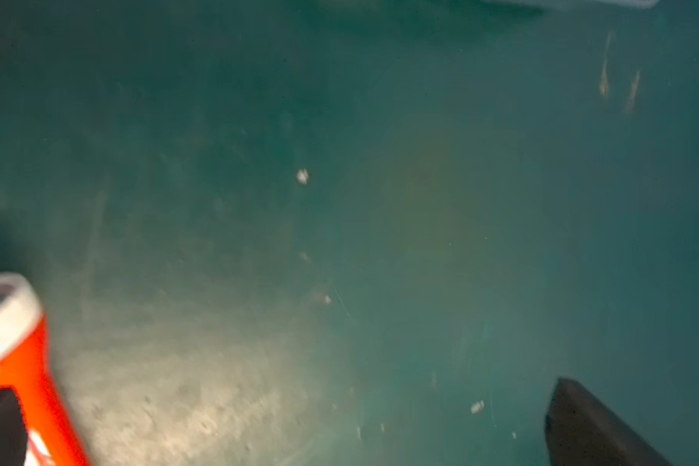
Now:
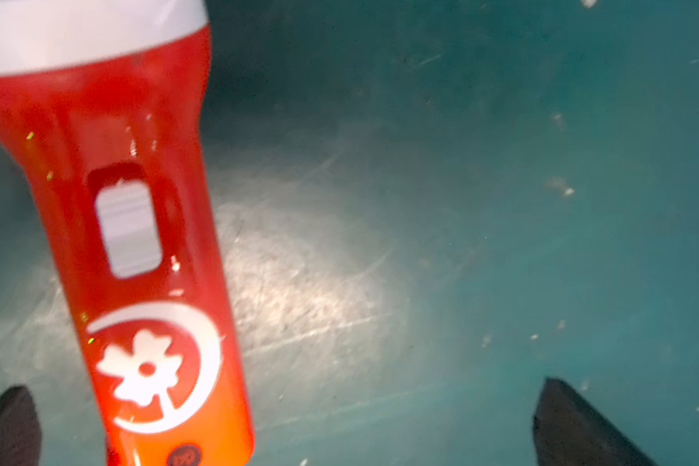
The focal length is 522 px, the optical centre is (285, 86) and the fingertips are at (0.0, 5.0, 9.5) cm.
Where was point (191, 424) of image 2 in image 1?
out of view
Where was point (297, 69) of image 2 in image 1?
[114, 292]
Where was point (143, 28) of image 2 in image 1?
[1, 339]
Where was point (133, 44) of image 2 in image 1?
out of view
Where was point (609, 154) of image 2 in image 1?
[349, 264]
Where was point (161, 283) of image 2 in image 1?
out of view
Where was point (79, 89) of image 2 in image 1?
out of view
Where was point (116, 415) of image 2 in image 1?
out of view
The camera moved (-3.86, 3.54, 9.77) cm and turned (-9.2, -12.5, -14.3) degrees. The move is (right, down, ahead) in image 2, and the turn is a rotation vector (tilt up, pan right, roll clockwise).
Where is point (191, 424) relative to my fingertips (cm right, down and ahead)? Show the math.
In image 1: out of view, so can't triangulate
Estimated depth ≈ 10.9 cm
Right of the camera ≈ -2.0 cm
Down from the camera ≈ 6.6 cm
From the fingertips = (right, down, depth) - fingertips = (-2.0, 6.6, 10.9) - (0.0, 5.0, 9.5) = (-2.0, 1.6, 1.4) cm
Between the fingers? no
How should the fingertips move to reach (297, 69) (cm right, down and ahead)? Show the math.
In image 1: (114, 292)
Lens distortion: small, but non-square pixels can throw off triangulation
Estimated depth ≈ 14.7 cm
Right of the camera = (x - centre x) · depth / focal length = (297 - 285) · 14.7 / 522 = 0.3 cm
Down from the camera = (y - centre y) · depth / focal length = (69 - 86) · 14.7 / 522 = -0.5 cm
From the fingertips = (right, down, depth) - fingertips = (0.3, -0.5, 14.7) - (0.0, 5.0, 9.5) = (0.3, -5.5, 5.2) cm
Between the fingers? no
